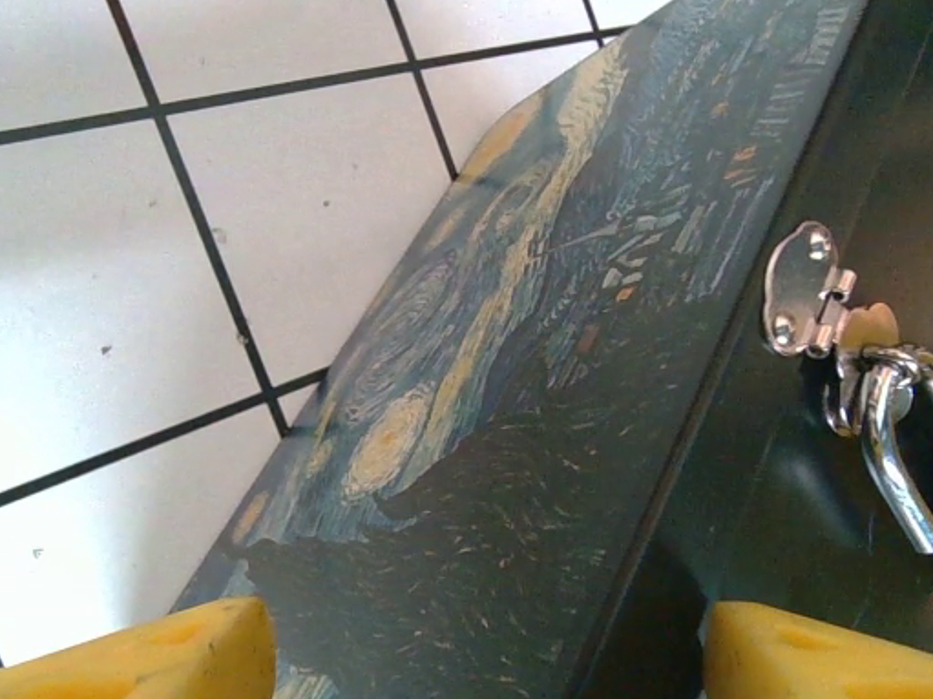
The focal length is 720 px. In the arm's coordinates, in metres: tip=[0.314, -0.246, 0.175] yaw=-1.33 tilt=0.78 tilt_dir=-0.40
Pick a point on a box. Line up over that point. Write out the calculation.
Box: at (501, 387)
Where the gripper would land: (475, 630)
Offset right in the image ≈ 0.025 m
Offset up in the image ≈ 0.038 m
Image right, in the arm's axes = (cos(yaw), sin(yaw)) = (cos(-1.33), sin(-1.33)) = (0.238, -0.971)
Image up, in the arm's axes = (-sin(yaw), cos(yaw)) = (0.971, 0.238)
Move = offset right × image right + offset up × image up = 0.025 × (0.238, -0.971) + 0.038 × (0.971, 0.238) = (0.043, -0.015) m
New position = tip + move = (0.314, -0.246) + (0.043, -0.015) = (0.357, -0.261) m
Distance to move = √(0.043² + (-0.015)²) = 0.046 m
Lined up before the move (within 0.02 m)? 0.046 ≥ 0.02, so no
